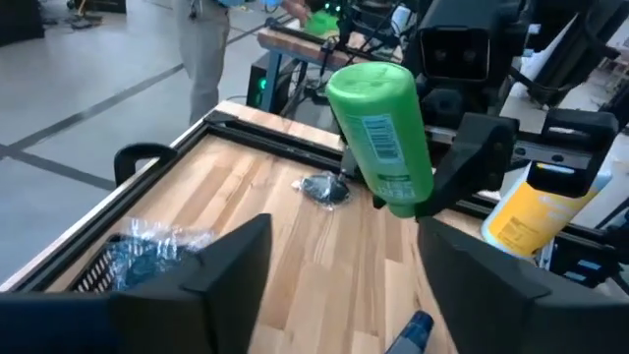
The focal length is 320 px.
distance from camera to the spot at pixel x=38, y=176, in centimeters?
Somewhere near 164.8 cm.
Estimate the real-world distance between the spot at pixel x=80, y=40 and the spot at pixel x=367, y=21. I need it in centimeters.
Straight line: 310.4 cm.
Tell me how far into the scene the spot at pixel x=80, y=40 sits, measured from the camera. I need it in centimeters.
Close to 316.8 cm.
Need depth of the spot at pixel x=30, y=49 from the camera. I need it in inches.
I'd estimate 108.8 in.
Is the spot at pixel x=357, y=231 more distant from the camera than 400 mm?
yes
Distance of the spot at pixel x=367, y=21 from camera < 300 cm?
yes
